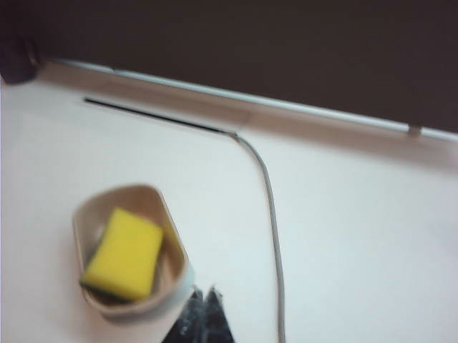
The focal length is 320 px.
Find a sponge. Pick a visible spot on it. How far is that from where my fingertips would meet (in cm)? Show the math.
Where the fingertips would meet: pixel (202, 297), depth ~ 9.6 cm
Sponge: pixel (119, 271), depth ~ 34.6 cm
Forward = object depth - fingertip depth = 34.6 - 9.6 = 25.0 cm
Right of the fingertips ~ -11.1 cm
Down from the fingertips ~ 7.0 cm
Total distance = sqrt(forward**2 + right**2 + down**2) = sqrt(25.0**2 + (-11.1)**2 + 7.0**2) = 28.2 cm
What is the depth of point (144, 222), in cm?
41.6
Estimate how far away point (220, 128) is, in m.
0.663
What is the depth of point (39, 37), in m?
0.799
